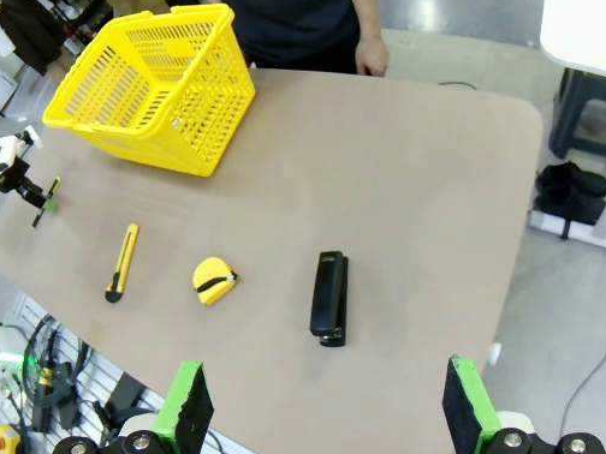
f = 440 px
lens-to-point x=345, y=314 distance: 52.7 cm
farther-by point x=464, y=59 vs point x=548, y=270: 46.0 cm
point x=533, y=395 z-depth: 118.2 cm
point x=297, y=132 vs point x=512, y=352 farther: point x=512, y=352
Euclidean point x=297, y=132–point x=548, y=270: 108.2 cm
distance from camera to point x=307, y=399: 52.2 cm
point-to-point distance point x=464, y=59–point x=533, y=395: 142.5 cm
